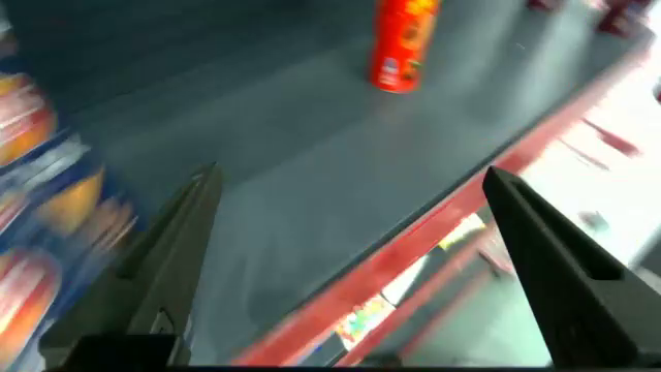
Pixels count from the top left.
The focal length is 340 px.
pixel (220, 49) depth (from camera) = 46.9 cm
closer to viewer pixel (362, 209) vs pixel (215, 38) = pixel (362, 209)
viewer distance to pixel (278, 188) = 35.0 cm
